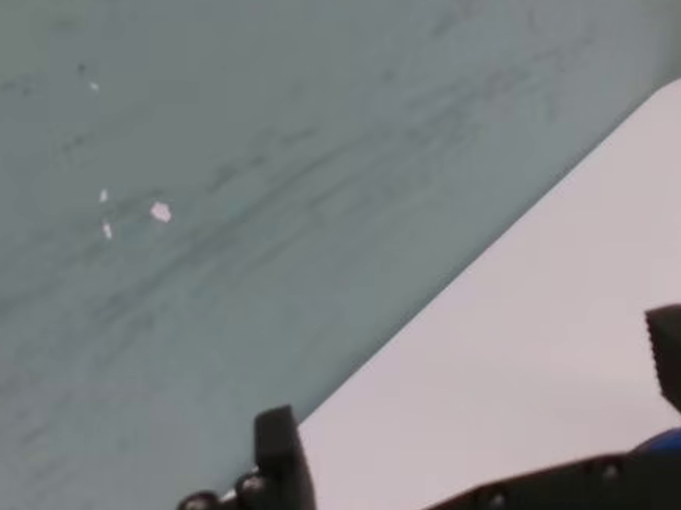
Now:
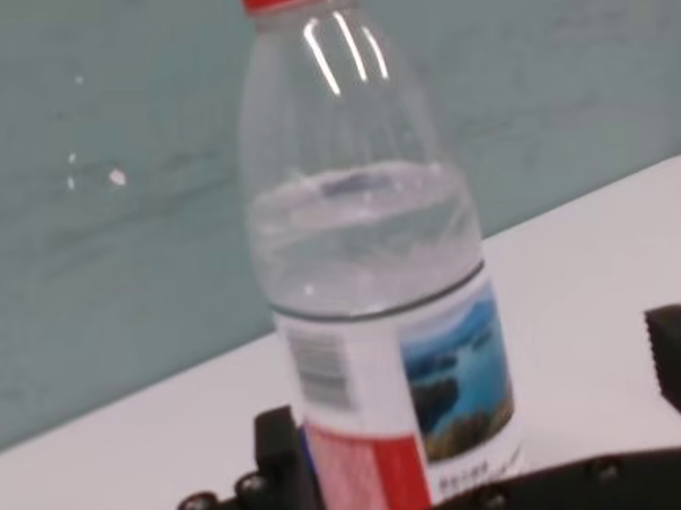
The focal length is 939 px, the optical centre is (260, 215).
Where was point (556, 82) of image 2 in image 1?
[564, 20]
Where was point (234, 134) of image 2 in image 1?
[279, 130]
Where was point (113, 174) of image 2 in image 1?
[155, 209]
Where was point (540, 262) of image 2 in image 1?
[628, 223]
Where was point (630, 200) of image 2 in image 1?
[662, 138]
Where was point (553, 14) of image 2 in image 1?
out of view
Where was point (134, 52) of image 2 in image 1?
[155, 39]
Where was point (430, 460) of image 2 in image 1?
out of view
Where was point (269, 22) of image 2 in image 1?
out of view
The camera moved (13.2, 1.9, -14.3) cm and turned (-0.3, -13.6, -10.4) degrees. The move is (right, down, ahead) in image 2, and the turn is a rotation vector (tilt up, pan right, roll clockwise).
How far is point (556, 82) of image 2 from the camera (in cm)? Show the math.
In image 1: (564, 20)
Lens distortion: small
Without the rotation = (564, 20) rotated by (0.3, 13.6, 10.4) degrees = (872, 78)
Shift in x = 872 - 556 = 316 px
Pixels from centre = 872 - 260 = 612 px
Depth = (focal length × move right - pixels from centre × move ahead) / shift = (939 × 13.2 - 612 × (-14.3)) / 316 = (12394.8 - (-8751.6)) / 316 = 21146.4 / 316 = 66.9 cm
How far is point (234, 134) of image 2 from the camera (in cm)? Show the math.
In image 1: (279, 130)
Lens distortion: small
Without the rotation = (279, 130) rotated by (0.3, 13.6, 10.4) degrees = (523, 148)
Shift in x = 523 - 234 = 289 px
Pixels from centre = 523 - 260 = 263 px
Depth = (focal length × move right - pixels from centre × move ahead) / shift = (939 × 13.2 - 263 × (-14.3)) / 289 = (12394.8 - (-3760.9)) / 289 = 16155.7 / 289 = 55.9 cm
